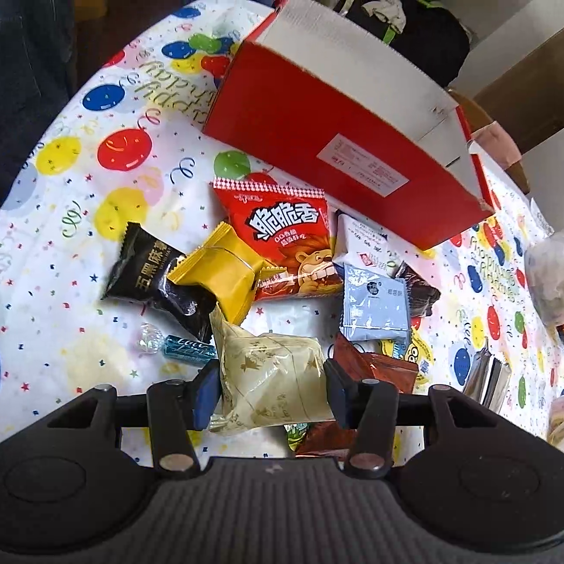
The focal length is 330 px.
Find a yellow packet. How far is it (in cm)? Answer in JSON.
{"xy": [226, 267], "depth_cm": 19.2}
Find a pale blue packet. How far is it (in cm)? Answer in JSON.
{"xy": [375, 302], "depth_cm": 25.7}
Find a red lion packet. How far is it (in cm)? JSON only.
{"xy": [284, 222], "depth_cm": 24.8}
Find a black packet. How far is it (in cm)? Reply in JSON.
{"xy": [144, 265], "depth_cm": 19.3}
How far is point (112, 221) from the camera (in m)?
0.214
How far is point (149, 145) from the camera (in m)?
0.245
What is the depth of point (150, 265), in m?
0.193
